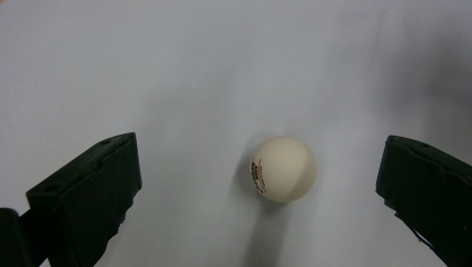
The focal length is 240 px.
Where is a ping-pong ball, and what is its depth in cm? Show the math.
Pixel: (282, 166)
Edges: (249, 169), (315, 169)
Apparent size = 315 − 249 = 66 px
Physical size ≈ 3.7 cm
Depth = focal length × physical size / apparent size = 240 × 3.7 / 66 = 13.5 cm
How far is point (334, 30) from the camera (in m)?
0.22
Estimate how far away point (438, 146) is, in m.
0.17
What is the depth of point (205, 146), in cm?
17.5
